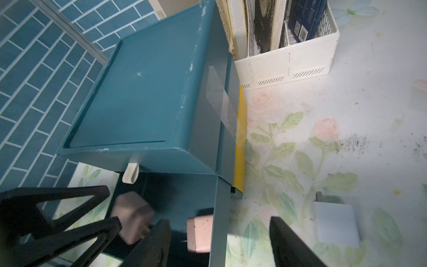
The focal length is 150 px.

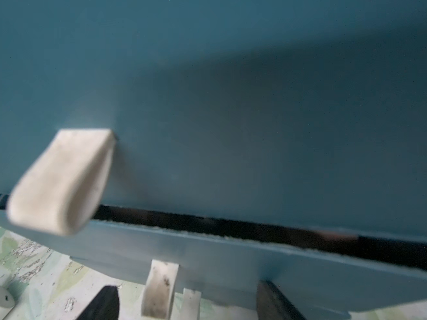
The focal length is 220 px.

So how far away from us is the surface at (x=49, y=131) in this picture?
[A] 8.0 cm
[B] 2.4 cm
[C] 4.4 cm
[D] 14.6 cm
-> [C]
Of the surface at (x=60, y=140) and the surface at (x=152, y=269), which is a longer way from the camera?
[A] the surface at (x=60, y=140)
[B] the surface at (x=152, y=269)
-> [B]
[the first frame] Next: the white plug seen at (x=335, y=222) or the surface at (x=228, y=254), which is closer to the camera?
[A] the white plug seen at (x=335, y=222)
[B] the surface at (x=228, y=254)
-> [A]
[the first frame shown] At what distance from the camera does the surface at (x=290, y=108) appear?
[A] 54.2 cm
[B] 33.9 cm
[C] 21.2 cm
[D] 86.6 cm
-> [B]
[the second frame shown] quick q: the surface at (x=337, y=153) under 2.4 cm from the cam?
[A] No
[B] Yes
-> [A]
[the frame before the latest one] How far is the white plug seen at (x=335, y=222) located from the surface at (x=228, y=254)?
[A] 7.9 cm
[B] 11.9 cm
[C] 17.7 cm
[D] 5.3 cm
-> [C]
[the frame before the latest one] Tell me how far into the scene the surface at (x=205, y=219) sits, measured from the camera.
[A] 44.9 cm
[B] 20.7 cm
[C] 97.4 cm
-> [B]
